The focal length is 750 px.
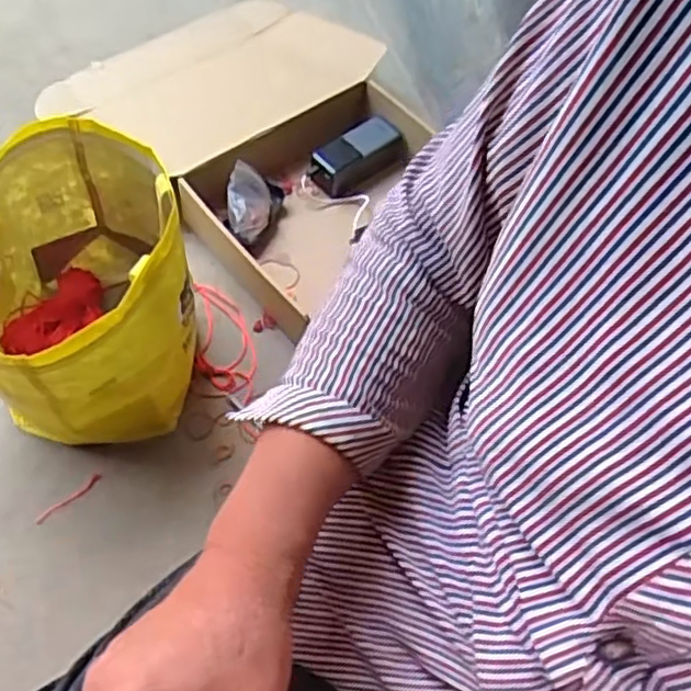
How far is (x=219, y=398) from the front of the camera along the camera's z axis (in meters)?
0.855

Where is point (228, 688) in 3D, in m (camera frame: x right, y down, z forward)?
(-0.048, 0.140, 0.304)

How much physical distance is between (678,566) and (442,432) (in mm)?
164

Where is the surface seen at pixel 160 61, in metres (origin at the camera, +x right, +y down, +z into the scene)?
(-0.264, -0.404, 1.048)

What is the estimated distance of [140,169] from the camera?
72.4 cm

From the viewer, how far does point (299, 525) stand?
1.147 feet

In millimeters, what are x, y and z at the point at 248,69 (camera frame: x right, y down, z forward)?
(-149, -421, 1132)

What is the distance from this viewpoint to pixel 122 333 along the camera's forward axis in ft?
2.175

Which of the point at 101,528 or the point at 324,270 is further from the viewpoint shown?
the point at 324,270

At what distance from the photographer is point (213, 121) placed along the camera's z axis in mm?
1158

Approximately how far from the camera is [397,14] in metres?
1.111

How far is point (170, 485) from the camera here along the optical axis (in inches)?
31.55

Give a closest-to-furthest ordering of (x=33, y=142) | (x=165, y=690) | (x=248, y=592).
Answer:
(x=165, y=690)
(x=248, y=592)
(x=33, y=142)

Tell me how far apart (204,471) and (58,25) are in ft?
2.424

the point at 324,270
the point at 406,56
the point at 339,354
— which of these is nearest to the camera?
the point at 339,354

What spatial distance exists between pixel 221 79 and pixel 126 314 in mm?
595

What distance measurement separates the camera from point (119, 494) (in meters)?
0.790

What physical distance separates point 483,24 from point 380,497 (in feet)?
2.274

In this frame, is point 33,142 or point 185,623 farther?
point 33,142

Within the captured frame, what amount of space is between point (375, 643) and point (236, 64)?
93.6 centimetres

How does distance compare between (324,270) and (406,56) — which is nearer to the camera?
(324,270)

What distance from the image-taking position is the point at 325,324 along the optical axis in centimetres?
39.8

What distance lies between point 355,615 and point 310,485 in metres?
0.108
